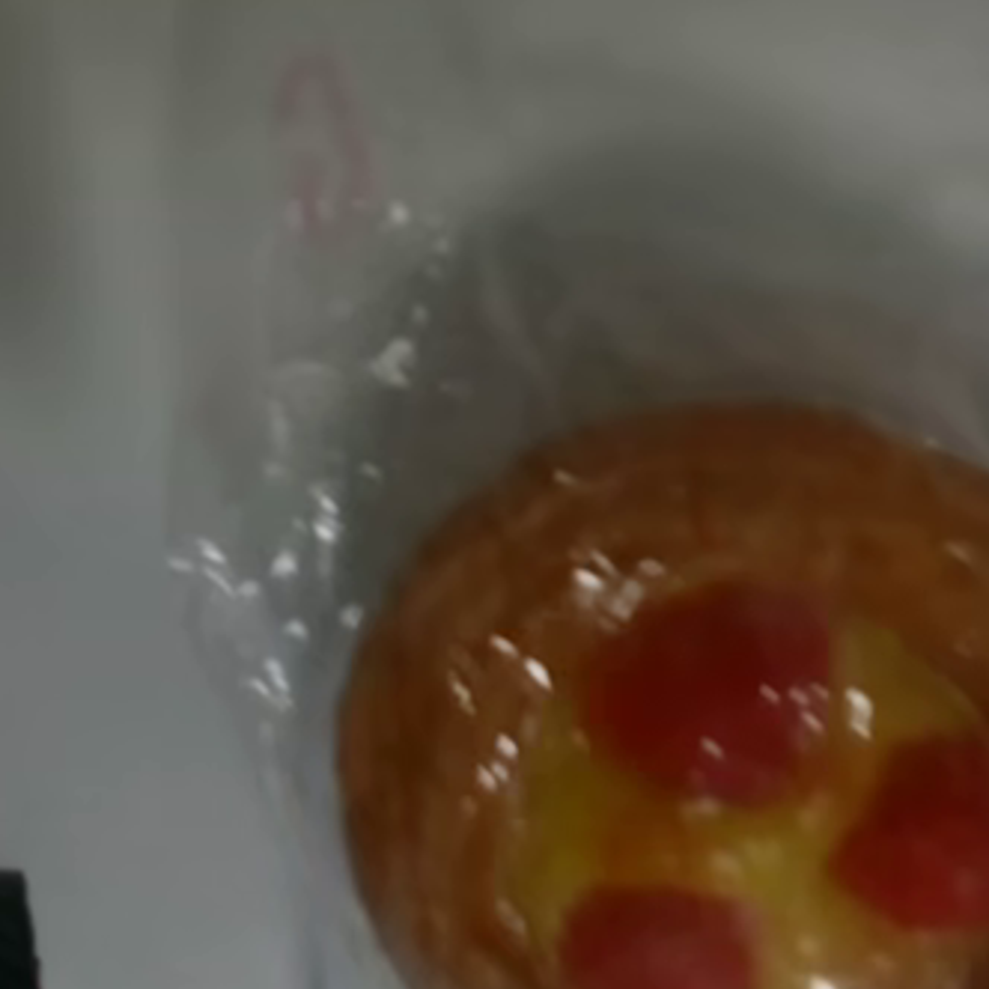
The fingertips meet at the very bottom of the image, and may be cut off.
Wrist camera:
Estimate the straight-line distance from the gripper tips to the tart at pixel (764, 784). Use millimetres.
It measures 25 mm.
